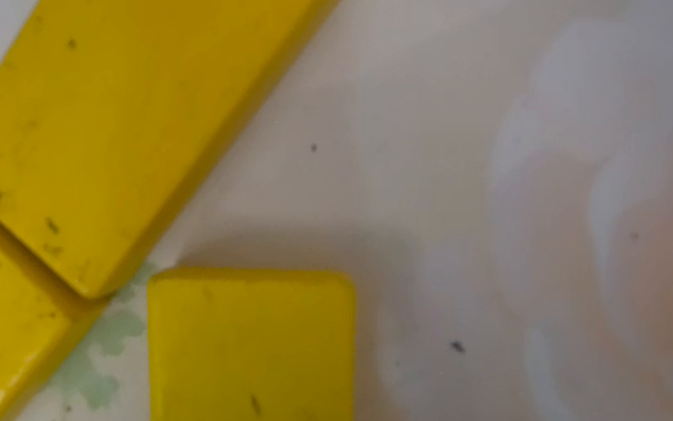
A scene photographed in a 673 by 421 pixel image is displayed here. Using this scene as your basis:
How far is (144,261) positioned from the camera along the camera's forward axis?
0.301 ft

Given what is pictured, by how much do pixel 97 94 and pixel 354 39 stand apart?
41 mm

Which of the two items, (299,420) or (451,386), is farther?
(451,386)

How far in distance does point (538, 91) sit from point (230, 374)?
2.43 inches

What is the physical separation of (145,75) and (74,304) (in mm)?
34

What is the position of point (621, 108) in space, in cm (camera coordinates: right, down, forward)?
(4.2, -1.4, 9.5)

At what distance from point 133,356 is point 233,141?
0.039 m

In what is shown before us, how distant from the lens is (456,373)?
95mm

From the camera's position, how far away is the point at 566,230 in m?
0.095

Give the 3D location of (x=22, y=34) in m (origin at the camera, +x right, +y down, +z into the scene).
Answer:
(-0.046, -0.024, 0.078)

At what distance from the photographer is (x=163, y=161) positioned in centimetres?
7.9

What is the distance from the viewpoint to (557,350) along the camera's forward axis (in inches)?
3.78

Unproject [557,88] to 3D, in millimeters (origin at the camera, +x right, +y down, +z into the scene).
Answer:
(32, -17, 95)

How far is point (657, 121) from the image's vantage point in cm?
9.5

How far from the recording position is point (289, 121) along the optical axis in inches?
3.65

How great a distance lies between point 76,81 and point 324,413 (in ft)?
0.184

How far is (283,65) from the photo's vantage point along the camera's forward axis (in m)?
0.086

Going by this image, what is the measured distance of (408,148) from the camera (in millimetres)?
94

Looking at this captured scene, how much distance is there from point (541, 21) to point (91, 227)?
73 mm
